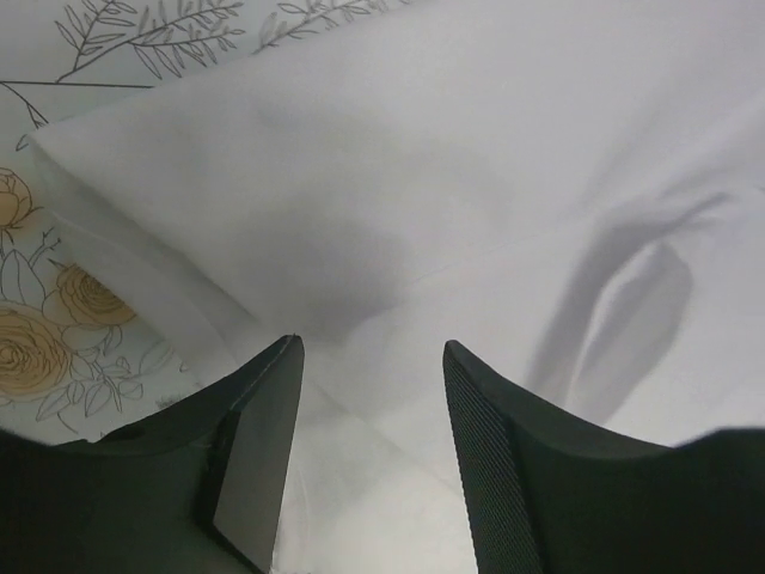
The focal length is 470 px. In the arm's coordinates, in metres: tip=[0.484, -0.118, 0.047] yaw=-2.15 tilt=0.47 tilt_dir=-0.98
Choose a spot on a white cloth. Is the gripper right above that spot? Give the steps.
White cloth: at (524, 179)
Going straight down, the gripper lands at: (354, 307)
Error right in the picture ~ 0.062 m
Error up in the picture ~ 0.044 m
Picture right, in the arm's axes = (cos(yaw), sin(yaw)) = (cos(-2.15), sin(-2.15)) = (-0.547, -0.837)
Picture up, in the arm's axes = (-sin(yaw), cos(yaw)) = (0.837, -0.547)
Move = error right * picture right + error up * picture up = 0.062 * (-0.547, -0.837) + 0.044 * (0.837, -0.547) = (0.003, -0.076) m
New position = tip + move = (0.484, -0.118) + (0.003, -0.076) = (0.487, -0.194) m
Length of the move = sqrt(0.003**2 + (-0.076)**2) = 0.076 m
Lined up (within 0.02 m)? 0.076 >= 0.02, so no
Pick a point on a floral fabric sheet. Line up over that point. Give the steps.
Floral fabric sheet: at (86, 370)
Going straight down, the gripper lands at: (354, 307)
Error right in the picture ~ -0.099 m
Error up in the picture ~ -0.020 m
Picture right, in the arm's axes = (cos(yaw), sin(yaw)) = (cos(-2.15), sin(-2.15)) = (-0.547, -0.837)
Picture up, in the arm's axes = (-sin(yaw), cos(yaw)) = (0.837, -0.547)
Move = error right * picture right + error up * picture up = -0.099 * (-0.547, -0.837) + (-0.020) * (0.837, -0.547) = (0.037, 0.094) m
New position = tip + move = (0.484, -0.118) + (0.037, 0.094) = (0.521, -0.024) m
Length of the move = sqrt(0.037**2 + 0.094**2) = 0.101 m
Lined up before the move (within 0.02 m)? 0.101 >= 0.02, so no
